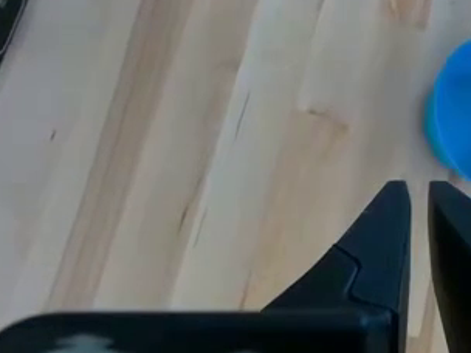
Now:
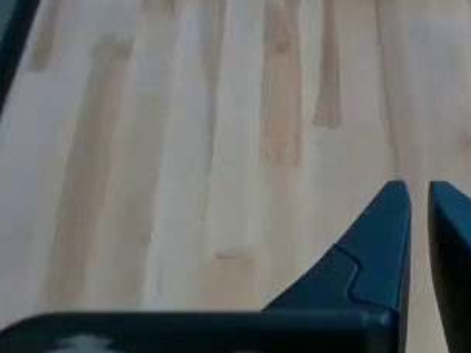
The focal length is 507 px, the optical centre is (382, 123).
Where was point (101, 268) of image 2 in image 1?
[180, 90]
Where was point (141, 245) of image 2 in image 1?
[229, 75]
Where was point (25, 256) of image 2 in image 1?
[97, 51]
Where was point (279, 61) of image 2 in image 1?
out of view
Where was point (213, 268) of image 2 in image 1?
[303, 125]
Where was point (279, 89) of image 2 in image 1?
out of view
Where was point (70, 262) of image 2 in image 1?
[147, 73]
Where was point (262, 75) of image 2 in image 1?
out of view
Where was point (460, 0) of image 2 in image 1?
out of view
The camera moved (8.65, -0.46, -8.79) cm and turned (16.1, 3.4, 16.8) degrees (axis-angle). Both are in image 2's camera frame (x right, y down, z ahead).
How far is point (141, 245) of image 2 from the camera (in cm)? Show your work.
Match in image 1: (229, 75)
Lens distortion: small
Without the rotation = (229, 75) rotated by (-16.1, -3.4, -16.8) degrees = (205, 271)
Disparity in x = 205 - 141 = 64 px
Pixels from centre = 205 - 382 = -177 px
Depth = (focal length · move right - pixels from centre · move ahead) / disparity = (507 · 8.65 - (-177) · (-8.79)) / 64 = (4385.55 - 1555.83) / 64 = 2829.72 / 64 = 44.2 cm
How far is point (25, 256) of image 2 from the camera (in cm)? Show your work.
Match in image 1: (97, 51)
Lens distortion: too large to triangulate
Depth by eye ≈ 40.4 cm
